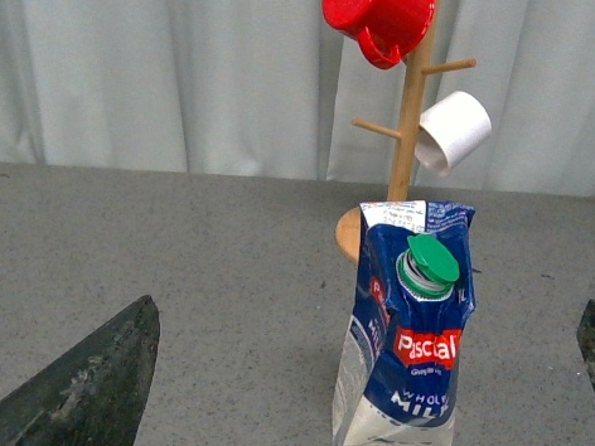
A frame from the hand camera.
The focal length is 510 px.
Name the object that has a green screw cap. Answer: A milk carton
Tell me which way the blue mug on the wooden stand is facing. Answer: No mug is blue; they're red and white.
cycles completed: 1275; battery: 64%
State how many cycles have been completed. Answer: 1275 cycles
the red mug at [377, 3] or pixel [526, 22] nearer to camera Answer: red mug at [377, 3]
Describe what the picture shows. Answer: A carton of Pascual whole milk stands on a gray speckled surface in front of a wooden mug tree holding a red mug and a white mug, with a pale curtain behind and dark gripper fingers at the edges.
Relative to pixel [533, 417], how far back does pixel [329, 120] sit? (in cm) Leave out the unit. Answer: 27.3
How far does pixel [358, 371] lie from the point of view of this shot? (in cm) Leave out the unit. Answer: 32.3
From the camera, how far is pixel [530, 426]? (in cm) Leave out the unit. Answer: 39.6
